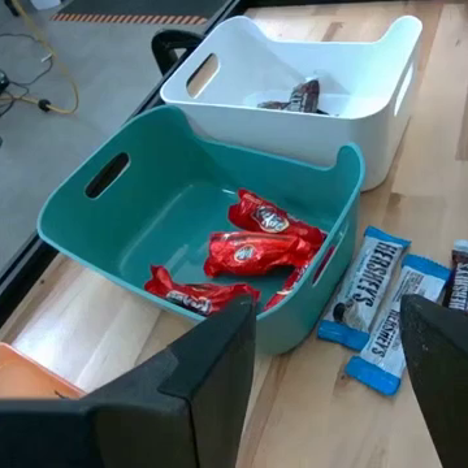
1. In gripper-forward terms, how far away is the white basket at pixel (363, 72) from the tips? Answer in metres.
0.311 metres
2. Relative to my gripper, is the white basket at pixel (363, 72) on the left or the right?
Right
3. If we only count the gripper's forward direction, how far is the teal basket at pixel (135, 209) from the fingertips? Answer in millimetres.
243 millimetres
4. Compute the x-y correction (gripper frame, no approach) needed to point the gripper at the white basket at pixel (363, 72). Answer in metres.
0.054 metres right; 0.067 metres up
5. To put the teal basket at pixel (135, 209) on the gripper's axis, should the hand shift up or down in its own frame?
Down
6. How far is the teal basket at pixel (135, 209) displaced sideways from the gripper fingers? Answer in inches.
5.6 inches left
